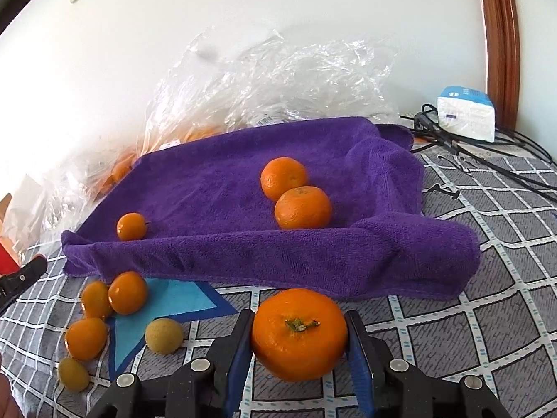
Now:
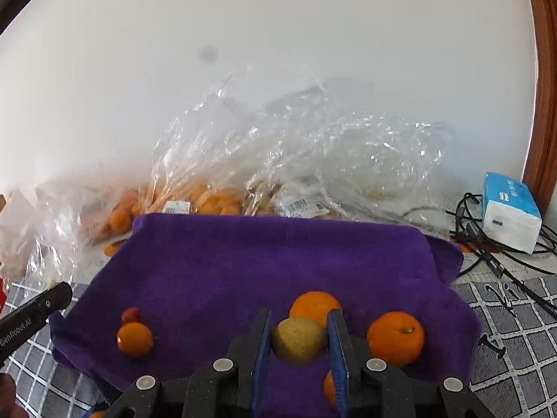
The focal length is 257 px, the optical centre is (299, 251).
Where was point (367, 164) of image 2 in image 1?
[324, 86]
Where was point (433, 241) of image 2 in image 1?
[382, 126]
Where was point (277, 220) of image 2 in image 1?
[246, 131]
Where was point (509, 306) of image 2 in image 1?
[466, 171]
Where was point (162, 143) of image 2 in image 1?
[152, 102]
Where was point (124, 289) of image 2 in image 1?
[126, 206]
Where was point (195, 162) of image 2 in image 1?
[181, 110]
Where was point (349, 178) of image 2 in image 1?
[309, 98]
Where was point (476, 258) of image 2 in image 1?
[431, 143]
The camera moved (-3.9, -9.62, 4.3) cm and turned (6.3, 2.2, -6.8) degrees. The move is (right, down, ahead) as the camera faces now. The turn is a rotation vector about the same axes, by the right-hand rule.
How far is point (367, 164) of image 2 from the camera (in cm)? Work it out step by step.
In image 1: (324, 86)
Lens distortion: too large to triangulate
Depth by eye ≈ 31.5 cm
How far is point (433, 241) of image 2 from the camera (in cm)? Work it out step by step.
In image 1: (382, 126)
Lens distortion: too large to triangulate
Depth by eye ≈ 24.6 cm
